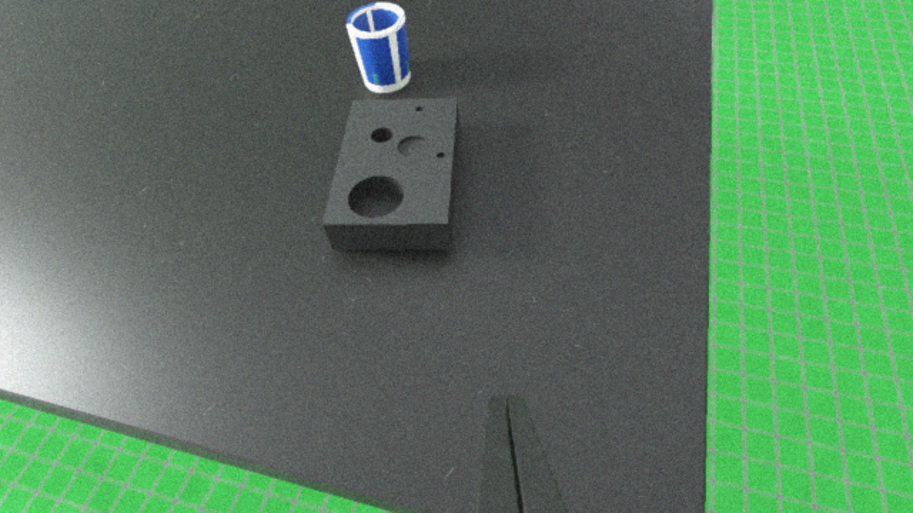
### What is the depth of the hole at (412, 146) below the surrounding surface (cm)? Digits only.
0.3

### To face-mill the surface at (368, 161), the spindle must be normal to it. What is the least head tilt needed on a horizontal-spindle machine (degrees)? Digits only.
90

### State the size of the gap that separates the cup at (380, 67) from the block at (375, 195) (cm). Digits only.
4.4

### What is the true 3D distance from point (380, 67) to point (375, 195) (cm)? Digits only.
13.6

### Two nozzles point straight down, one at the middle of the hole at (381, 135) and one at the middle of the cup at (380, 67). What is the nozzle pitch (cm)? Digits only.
11.1

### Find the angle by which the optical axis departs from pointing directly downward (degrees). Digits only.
36

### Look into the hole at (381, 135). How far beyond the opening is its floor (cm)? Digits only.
1.2

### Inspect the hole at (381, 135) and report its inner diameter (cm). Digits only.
1.7

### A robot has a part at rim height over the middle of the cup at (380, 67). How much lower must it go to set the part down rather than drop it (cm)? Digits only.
5.4

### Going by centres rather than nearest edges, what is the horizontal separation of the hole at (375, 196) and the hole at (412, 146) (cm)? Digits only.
5.4

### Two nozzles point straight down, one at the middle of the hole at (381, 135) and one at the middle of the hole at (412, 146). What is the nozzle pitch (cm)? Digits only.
2.8

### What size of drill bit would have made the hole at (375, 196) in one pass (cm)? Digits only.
4.0

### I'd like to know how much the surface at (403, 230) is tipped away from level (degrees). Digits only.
87

